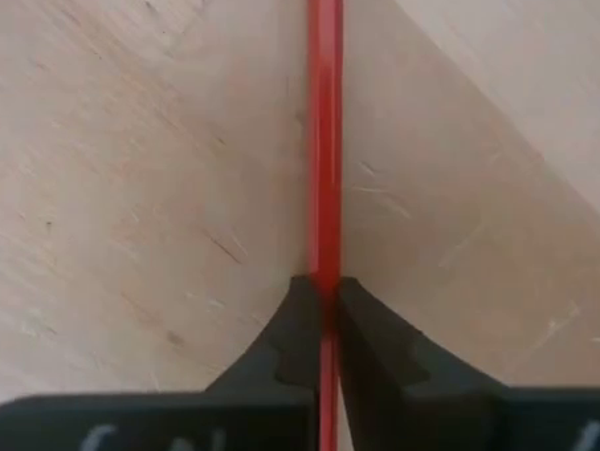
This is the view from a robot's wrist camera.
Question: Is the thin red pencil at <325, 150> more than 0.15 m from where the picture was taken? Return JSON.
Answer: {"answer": false}

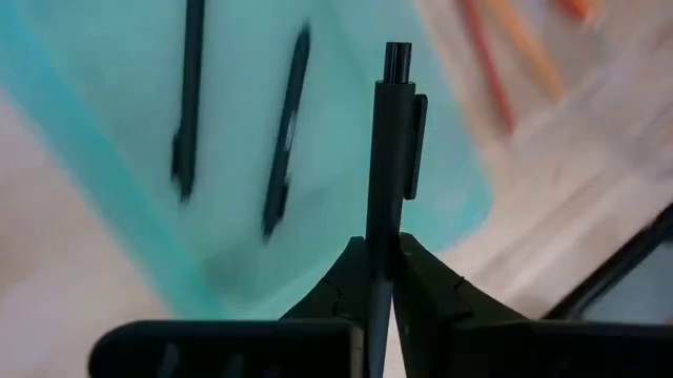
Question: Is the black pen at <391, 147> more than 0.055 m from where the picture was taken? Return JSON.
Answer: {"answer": true}

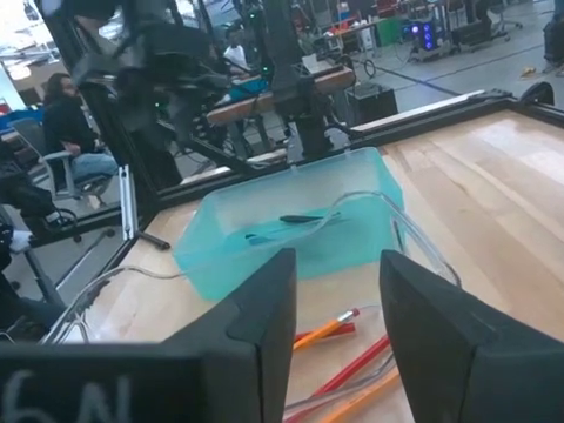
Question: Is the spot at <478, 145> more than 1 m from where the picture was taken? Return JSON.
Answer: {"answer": false}

